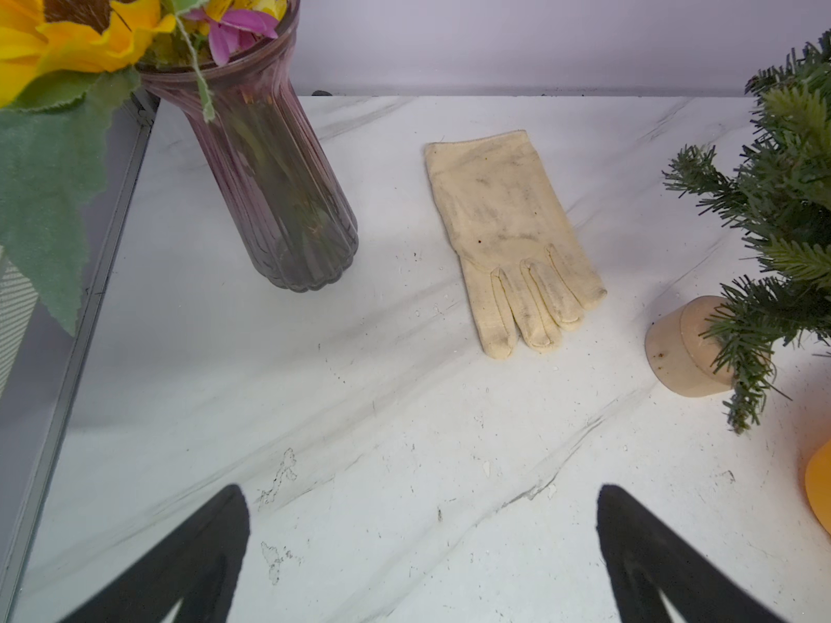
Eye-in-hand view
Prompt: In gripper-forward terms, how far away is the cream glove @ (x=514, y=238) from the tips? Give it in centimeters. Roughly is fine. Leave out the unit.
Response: 30

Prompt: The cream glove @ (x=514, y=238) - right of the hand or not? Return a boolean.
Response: True

